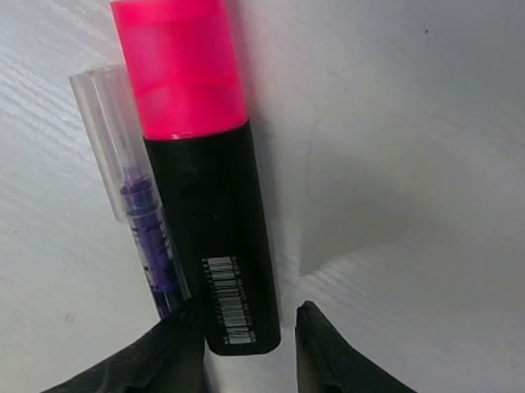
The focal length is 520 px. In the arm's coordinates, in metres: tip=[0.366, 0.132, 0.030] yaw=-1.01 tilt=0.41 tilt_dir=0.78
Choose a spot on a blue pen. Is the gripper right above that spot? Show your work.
Blue pen: pixel (101, 89)
Where the gripper would land: (249, 304)
Gap right in the image ≈ -0.040 m
Gap up in the image ≈ 0.059 m
Image right, in the arm's axes = (cos(yaw), sin(yaw)) = (cos(-1.01), sin(-1.01)) = (0.532, -0.847)
Image up, in the arm's axes = (-sin(yaw), cos(yaw)) = (0.847, 0.532)
Move = gap right × image right + gap up × image up = -0.040 × (0.532, -0.847) + 0.059 × (0.847, 0.532) = (0.029, 0.065) m
Goal = tip + move = (0.366, 0.132) + (0.029, 0.065) = (0.395, 0.197) m
Length of the move = √(0.029² + 0.065²) = 0.071 m
Lined up (within 0.02 m)? 0.071 ≥ 0.02, so no
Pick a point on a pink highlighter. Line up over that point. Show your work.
Pink highlighter: pixel (174, 35)
Where the gripper would land: (249, 304)
Gap right in the image ≈ -0.015 m
Gap up in the image ≈ 0.074 m
Image right, in the arm's axes = (cos(yaw), sin(yaw)) = (cos(-1.01), sin(-1.01)) = (0.532, -0.847)
Image up, in the arm's axes = (-sin(yaw), cos(yaw)) = (0.847, 0.532)
Move = gap right × image right + gap up × image up = -0.015 × (0.532, -0.847) + 0.074 × (0.847, 0.532) = (0.055, 0.052) m
Goal = tip + move = (0.366, 0.132) + (0.055, 0.052) = (0.421, 0.184) m
Length of the move = √(0.055² + 0.052²) = 0.076 m
Lined up before the move (within 0.02 m)? 0.076 ≥ 0.02, so no
